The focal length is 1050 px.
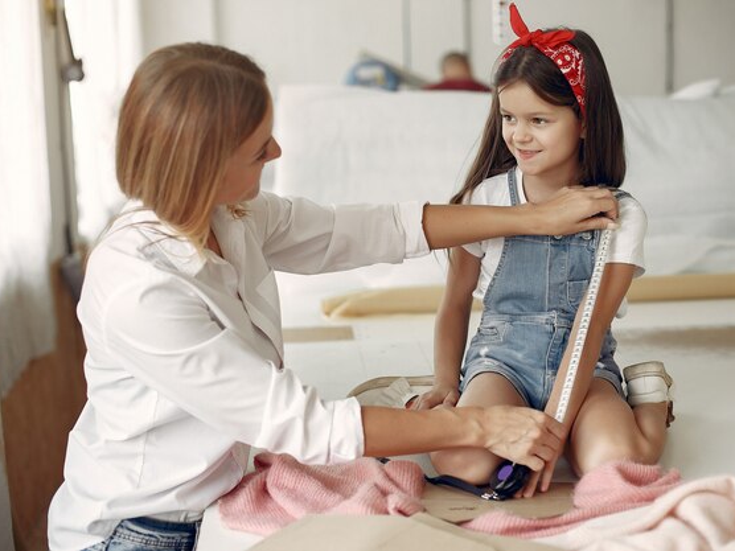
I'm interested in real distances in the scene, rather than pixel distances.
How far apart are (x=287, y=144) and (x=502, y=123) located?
65.5 inches

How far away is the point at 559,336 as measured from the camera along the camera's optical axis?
169cm

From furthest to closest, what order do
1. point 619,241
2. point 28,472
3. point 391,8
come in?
point 391,8 > point 28,472 > point 619,241

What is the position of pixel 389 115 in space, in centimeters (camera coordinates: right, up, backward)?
(7, 51, -334)

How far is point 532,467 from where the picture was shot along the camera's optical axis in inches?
53.6

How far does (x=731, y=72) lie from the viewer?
4366 millimetres

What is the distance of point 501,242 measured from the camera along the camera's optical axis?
1764 millimetres

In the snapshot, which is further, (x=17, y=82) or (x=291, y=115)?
(x=291, y=115)

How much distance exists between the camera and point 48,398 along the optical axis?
109 inches

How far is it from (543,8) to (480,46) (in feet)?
2.03

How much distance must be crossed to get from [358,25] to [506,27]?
3.34 ft

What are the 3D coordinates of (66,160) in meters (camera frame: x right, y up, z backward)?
(-0.92, 0.35, -3.23)

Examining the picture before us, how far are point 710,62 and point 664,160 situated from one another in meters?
1.33

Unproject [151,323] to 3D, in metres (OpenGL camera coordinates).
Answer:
(-0.25, -0.06, -1.23)

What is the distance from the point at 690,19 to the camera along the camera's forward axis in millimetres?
4368

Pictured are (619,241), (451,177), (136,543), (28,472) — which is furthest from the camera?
(451,177)

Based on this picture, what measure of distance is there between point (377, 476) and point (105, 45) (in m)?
2.82

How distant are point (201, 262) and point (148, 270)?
0.08m

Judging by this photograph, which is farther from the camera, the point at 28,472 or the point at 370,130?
the point at 370,130

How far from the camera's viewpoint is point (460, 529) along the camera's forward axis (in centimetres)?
122

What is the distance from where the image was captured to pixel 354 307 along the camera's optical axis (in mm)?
2536

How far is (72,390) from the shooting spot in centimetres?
309

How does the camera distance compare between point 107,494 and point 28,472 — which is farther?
point 28,472
